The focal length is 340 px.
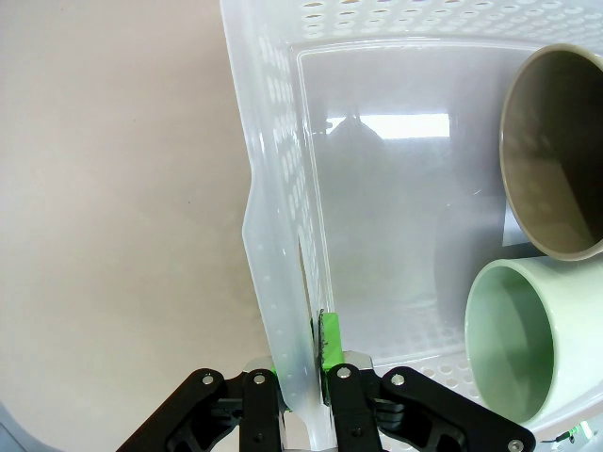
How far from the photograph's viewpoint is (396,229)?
18.0 centimetres

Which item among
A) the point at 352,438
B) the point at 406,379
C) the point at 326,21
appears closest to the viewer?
the point at 352,438

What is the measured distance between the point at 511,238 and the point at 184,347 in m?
0.22

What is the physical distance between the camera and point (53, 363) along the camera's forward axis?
20.4 cm

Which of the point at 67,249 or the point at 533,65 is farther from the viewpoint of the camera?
the point at 67,249

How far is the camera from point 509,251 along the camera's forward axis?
7.46 inches

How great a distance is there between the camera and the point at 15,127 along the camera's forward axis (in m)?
0.14

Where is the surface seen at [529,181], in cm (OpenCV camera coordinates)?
(13.1, -2.9, 15.8)

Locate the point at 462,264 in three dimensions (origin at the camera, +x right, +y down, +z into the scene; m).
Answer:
(0.102, 0.019, 0.191)

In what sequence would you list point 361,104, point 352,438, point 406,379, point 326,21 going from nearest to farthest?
point 352,438 < point 406,379 < point 326,21 < point 361,104

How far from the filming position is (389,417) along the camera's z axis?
0.09 meters

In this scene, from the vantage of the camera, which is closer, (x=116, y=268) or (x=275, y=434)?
(x=275, y=434)

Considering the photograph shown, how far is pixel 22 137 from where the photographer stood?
0.15 meters

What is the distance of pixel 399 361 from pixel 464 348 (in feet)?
0.17

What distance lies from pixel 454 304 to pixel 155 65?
222mm

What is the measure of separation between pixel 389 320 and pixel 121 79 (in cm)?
20.4

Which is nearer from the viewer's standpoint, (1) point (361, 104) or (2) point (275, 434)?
(2) point (275, 434)

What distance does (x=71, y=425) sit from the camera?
0.758 feet

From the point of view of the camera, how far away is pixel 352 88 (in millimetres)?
154

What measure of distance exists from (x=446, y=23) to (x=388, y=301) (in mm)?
155

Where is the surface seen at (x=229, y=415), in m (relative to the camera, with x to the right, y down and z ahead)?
(-0.021, 0.058, 0.097)

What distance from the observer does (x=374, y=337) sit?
0.20 metres

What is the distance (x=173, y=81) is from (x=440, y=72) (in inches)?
5.29
